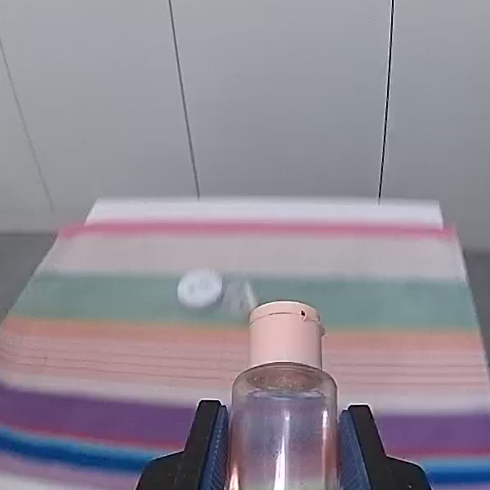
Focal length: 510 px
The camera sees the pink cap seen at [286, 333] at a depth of 0.133m.
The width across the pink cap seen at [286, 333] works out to 0.020m.
